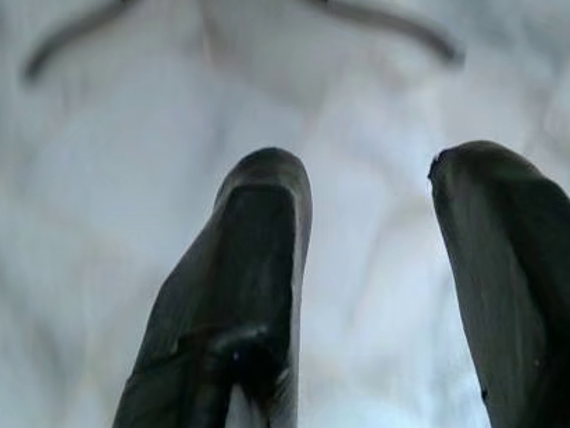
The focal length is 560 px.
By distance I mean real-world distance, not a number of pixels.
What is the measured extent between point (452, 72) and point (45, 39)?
24.14 inches

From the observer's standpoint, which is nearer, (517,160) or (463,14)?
(517,160)

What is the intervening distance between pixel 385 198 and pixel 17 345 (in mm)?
512

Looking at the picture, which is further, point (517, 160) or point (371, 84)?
point (371, 84)

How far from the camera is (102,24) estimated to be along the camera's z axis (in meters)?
0.841

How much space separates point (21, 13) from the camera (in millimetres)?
847

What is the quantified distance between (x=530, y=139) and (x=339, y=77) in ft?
0.936

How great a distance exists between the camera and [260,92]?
2.664 feet

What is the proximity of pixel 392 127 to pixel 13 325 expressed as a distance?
0.572m

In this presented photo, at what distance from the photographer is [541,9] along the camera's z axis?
2.696ft

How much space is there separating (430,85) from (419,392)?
1.372ft

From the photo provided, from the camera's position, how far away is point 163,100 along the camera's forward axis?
2.677 ft

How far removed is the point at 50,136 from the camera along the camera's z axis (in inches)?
31.91

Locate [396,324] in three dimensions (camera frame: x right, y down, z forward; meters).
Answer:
(0.140, 0.137, 0.714)

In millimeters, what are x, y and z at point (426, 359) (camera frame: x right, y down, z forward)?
(173, 176, 701)

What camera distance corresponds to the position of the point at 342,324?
2.350 feet

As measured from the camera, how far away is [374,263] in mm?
738

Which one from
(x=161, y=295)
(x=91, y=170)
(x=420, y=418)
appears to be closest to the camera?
(x=161, y=295)

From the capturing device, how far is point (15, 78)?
0.828m

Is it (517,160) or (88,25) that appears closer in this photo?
(517,160)

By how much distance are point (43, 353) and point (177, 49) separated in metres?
0.458

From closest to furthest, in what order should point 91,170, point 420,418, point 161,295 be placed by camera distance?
point 161,295, point 420,418, point 91,170

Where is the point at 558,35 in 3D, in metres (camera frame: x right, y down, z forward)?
(0.409, -0.267, 0.814)
